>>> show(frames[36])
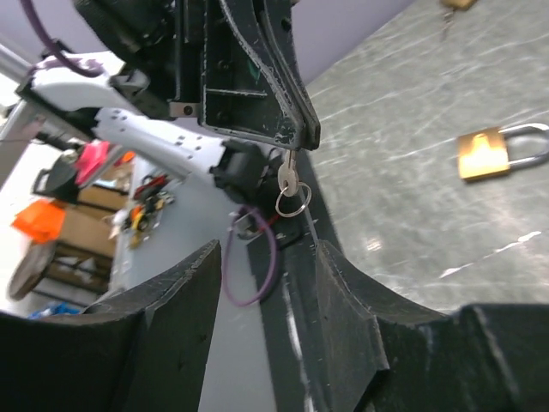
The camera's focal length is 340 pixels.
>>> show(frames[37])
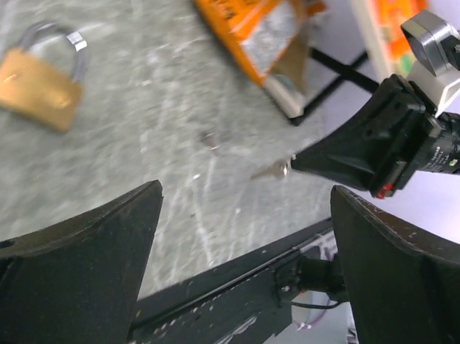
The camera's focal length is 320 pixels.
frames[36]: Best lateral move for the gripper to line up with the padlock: right.
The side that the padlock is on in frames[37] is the left.
